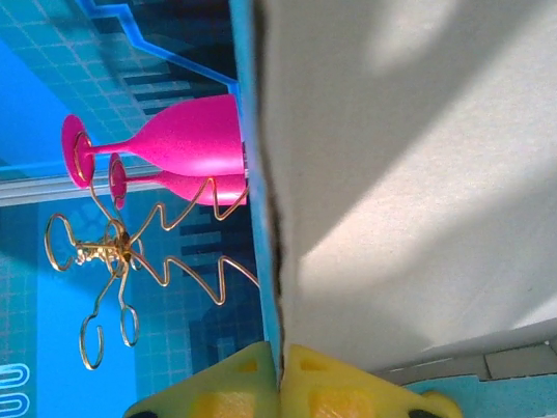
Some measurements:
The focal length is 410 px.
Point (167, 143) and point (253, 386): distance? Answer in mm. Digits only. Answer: 357
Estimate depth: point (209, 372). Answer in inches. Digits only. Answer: 3.0
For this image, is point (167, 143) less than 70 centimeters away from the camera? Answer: yes
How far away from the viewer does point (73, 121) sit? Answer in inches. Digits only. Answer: 15.9
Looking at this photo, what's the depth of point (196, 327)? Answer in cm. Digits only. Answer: 80.4
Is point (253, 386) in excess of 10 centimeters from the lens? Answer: no
